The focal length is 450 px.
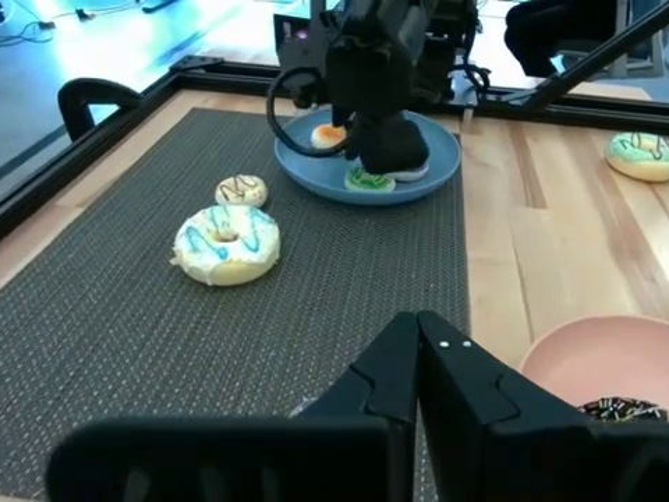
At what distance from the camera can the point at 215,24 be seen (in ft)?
13.378

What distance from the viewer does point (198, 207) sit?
45.5 centimetres

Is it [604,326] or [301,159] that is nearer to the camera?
[604,326]

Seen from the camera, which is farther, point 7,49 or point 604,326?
point 7,49

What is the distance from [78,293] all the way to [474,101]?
53.6 centimetres

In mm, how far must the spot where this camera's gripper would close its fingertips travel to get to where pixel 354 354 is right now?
214

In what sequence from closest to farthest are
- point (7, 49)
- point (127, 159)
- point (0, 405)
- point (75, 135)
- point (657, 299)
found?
point (0, 405) < point (657, 299) < point (127, 159) < point (75, 135) < point (7, 49)

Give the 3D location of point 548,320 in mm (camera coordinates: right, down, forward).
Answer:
(167, 54, 338)

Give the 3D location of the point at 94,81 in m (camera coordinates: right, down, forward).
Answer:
(-0.292, -0.208, 0.583)

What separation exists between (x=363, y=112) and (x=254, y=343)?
18.5cm

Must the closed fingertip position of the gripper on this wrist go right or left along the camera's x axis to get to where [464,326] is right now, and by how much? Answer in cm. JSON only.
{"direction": "right", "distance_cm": 7.8}

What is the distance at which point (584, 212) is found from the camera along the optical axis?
452mm

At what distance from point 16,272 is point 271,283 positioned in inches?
8.01

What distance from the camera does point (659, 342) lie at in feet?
0.967

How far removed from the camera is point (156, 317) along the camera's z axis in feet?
1.130

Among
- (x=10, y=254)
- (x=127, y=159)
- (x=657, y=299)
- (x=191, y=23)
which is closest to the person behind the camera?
(x=657, y=299)

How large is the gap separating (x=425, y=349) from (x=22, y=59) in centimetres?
414.8

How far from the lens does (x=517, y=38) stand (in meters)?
2.329

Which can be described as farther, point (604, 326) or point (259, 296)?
point (259, 296)

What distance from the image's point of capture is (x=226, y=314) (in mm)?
345

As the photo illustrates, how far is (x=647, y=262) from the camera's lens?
15.35 inches

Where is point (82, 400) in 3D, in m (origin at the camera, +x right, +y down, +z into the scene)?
(-0.153, 0.092, 0.291)

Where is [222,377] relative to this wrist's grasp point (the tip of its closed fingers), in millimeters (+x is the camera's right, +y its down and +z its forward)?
(-93, 62, 195)

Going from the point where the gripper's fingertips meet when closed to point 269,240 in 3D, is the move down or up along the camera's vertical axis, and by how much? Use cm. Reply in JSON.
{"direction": "up", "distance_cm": 2.9}

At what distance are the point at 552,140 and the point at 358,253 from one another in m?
0.361

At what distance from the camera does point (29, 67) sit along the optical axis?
10.620ft

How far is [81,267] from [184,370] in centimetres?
15.0
